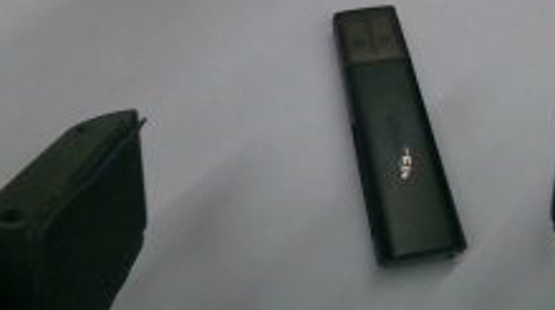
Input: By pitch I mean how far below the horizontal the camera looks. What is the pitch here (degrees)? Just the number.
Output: 70
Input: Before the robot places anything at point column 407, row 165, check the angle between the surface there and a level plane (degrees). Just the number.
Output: 2
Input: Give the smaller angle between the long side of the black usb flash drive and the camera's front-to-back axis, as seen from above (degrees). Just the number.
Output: 5
